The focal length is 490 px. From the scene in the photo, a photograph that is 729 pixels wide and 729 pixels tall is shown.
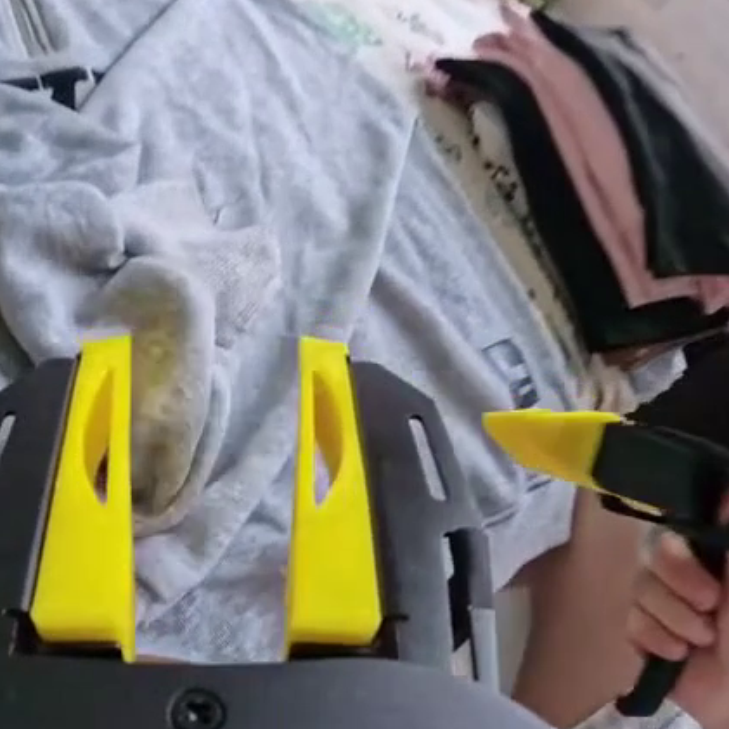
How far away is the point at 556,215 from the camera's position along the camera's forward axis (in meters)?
0.586

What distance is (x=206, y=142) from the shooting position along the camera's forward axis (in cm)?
31.6

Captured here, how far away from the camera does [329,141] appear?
40.1cm

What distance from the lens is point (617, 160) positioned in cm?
54.0

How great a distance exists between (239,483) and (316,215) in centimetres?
20.2

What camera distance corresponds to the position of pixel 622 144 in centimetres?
53.4

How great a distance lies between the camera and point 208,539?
211 millimetres

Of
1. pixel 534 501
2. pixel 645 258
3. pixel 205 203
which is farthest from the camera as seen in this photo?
pixel 645 258

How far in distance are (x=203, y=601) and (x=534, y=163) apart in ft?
1.962

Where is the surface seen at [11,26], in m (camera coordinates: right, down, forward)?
(-0.267, -0.282, 0.264)

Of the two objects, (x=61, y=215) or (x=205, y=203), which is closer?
(x=61, y=215)

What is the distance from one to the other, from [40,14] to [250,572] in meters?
0.459

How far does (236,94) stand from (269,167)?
0.086m

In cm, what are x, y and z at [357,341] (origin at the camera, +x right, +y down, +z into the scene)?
(-0.4, -1.4, 31.2)

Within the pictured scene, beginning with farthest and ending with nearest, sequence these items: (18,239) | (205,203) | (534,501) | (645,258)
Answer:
(645,258) > (534,501) > (205,203) > (18,239)

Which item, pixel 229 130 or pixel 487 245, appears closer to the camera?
pixel 229 130

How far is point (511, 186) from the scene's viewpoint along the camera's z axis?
1.984ft

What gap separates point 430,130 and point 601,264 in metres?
0.258

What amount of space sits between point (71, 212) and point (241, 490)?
162 mm

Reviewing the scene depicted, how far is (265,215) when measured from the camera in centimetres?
31.3

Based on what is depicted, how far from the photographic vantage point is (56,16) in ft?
0.946

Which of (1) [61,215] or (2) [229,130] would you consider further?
(2) [229,130]

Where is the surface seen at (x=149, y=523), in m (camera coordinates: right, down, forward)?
(-0.088, 0.070, 0.189)
